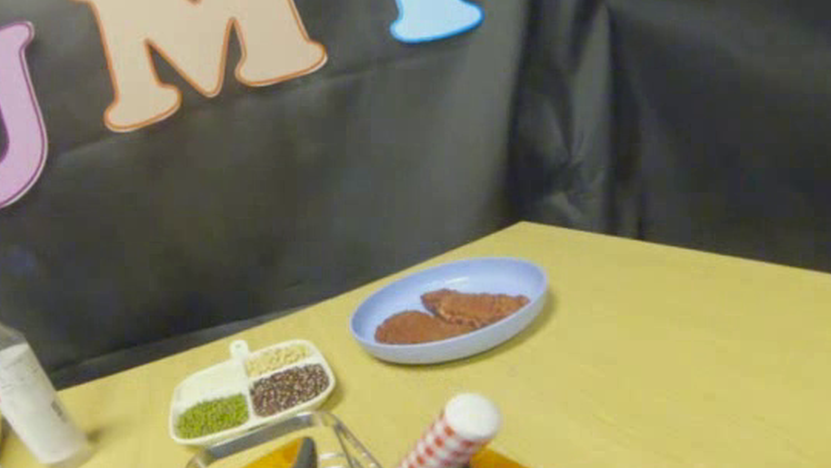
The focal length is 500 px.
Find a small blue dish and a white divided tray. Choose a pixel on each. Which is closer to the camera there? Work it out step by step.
Small blue dish: at (497, 273), depth ≈ 55.0 cm
White divided tray: at (243, 373), depth ≈ 48.6 cm
Depths: 48.6 < 55.0
Closer: white divided tray
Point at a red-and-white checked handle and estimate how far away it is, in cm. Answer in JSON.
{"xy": [463, 427], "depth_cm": 9.8}
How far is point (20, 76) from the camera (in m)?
0.602
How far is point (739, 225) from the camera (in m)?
0.786
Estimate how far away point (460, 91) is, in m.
0.818
